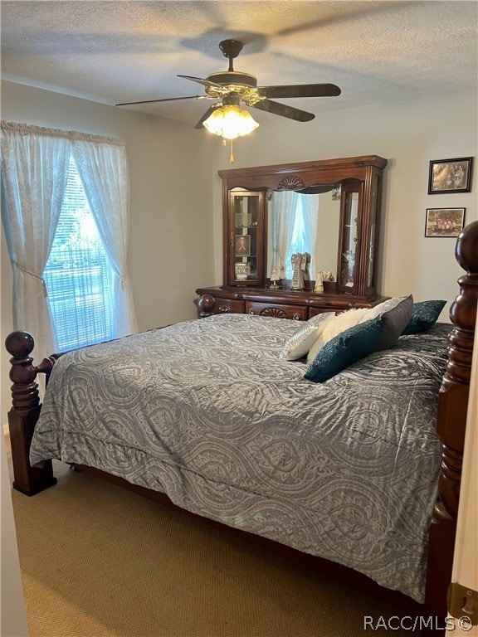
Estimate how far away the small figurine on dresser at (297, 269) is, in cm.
445.7
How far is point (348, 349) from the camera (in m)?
2.018
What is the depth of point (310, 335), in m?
2.410
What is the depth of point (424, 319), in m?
2.588
